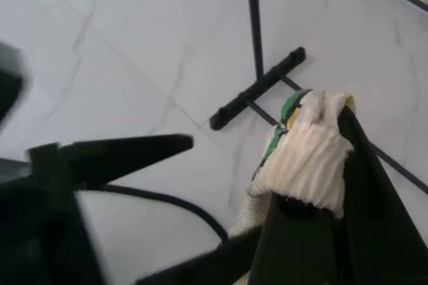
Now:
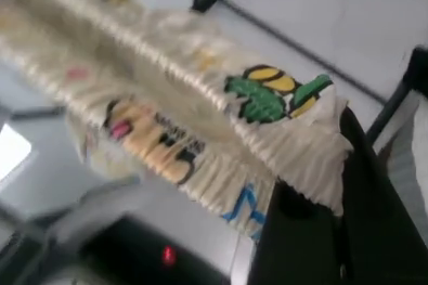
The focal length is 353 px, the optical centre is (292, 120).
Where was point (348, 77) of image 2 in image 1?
[418, 181]
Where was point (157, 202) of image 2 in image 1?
out of view
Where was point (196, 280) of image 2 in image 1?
out of view
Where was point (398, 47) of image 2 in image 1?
out of view
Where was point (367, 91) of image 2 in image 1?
out of view
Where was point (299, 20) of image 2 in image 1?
[367, 106]
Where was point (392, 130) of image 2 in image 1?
out of view
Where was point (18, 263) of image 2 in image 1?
out of view
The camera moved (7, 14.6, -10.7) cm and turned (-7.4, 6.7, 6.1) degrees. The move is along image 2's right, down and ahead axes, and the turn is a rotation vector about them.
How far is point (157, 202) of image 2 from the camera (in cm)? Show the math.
Match in image 1: out of view, so can't triangulate
Estimated depth ≈ 70.8 cm
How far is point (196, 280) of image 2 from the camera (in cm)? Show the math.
Match in image 1: out of view, so can't triangulate
Estimated depth ≈ 65.8 cm
